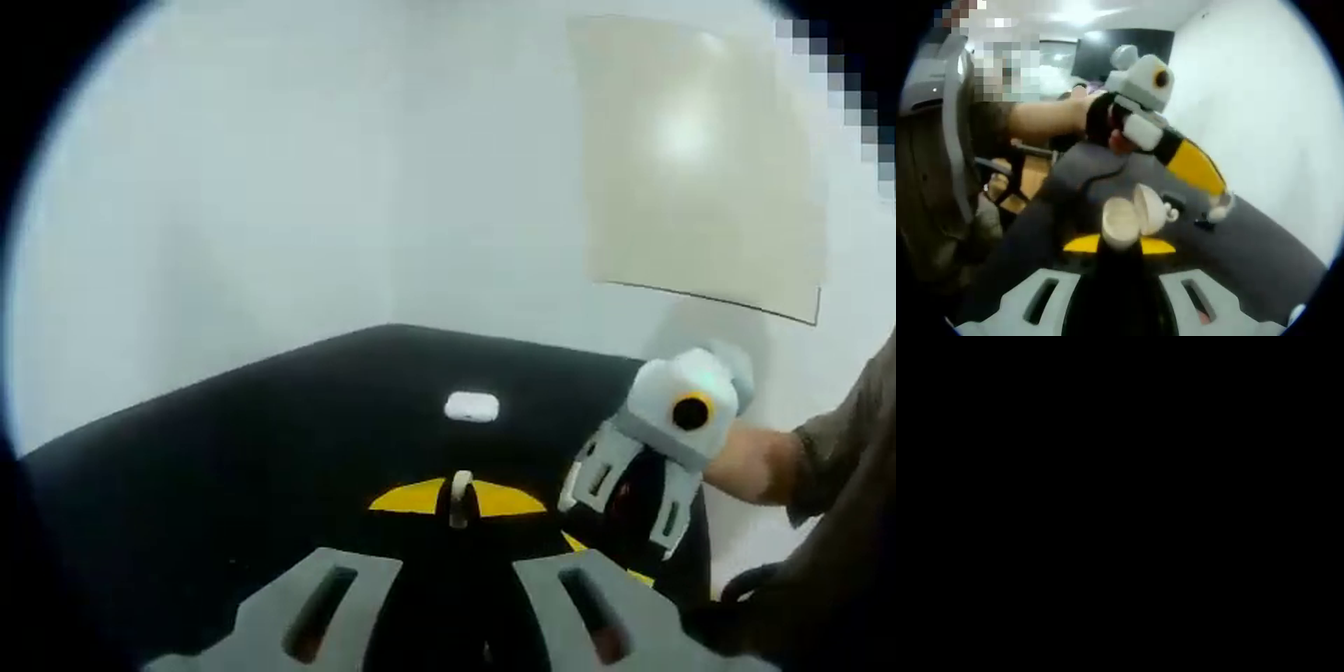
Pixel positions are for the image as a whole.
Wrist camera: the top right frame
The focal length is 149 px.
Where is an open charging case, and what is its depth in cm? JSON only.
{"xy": [1130, 214], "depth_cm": 11.6}
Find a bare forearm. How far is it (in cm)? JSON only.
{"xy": [1047, 116], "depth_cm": 23.4}
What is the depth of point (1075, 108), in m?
0.220
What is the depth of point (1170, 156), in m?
0.111
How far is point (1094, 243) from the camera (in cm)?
9.1
